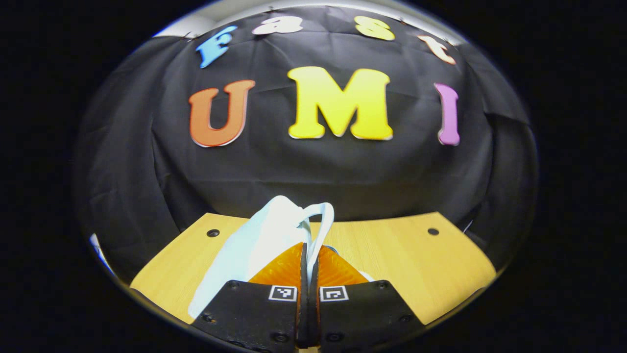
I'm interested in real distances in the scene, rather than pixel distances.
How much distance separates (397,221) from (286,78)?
0.70 meters

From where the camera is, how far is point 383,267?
12.12 inches

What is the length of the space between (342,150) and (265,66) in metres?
0.47

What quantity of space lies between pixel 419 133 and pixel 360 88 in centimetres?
27.2

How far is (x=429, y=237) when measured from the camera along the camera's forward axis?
371mm

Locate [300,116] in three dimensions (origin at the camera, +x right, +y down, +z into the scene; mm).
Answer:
(-39, -225, 461)

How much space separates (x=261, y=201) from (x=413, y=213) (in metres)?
0.62

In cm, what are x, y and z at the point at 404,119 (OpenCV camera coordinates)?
(31.6, -23.4, 43.5)

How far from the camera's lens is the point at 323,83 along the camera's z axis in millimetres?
428

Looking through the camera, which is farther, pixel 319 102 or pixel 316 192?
pixel 316 192

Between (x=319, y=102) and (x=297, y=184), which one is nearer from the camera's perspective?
(x=319, y=102)

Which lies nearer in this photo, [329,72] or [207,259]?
[207,259]

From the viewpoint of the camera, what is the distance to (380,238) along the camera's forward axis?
0.42m

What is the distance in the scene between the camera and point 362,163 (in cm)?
49.0

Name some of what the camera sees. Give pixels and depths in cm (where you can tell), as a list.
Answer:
- wooden table [406, 260]: 31.2 cm
- pale blue suitcase lid [245, 250]

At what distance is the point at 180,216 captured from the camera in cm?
59.8

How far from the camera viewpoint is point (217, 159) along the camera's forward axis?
20.19 inches

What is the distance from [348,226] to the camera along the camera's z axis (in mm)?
506
